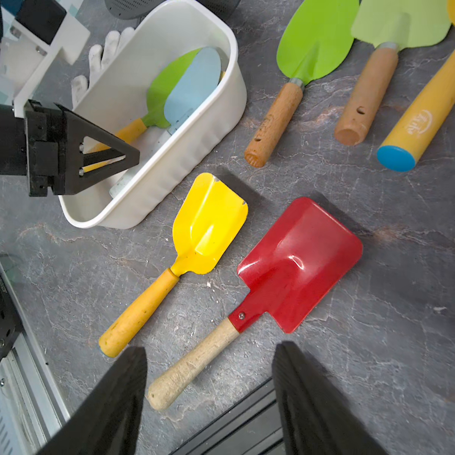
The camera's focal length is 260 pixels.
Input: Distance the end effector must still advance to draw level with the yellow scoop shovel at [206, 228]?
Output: 169 mm
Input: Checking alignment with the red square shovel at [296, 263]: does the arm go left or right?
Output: right
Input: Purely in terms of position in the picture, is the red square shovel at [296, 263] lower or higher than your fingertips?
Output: higher
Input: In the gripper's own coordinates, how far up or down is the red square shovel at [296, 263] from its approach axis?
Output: 40 mm down
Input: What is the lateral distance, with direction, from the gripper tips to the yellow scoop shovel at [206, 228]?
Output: 5 mm to the left
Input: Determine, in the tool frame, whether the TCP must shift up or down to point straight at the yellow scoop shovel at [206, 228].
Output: down
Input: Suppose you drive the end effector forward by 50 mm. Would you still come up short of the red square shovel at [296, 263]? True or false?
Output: true
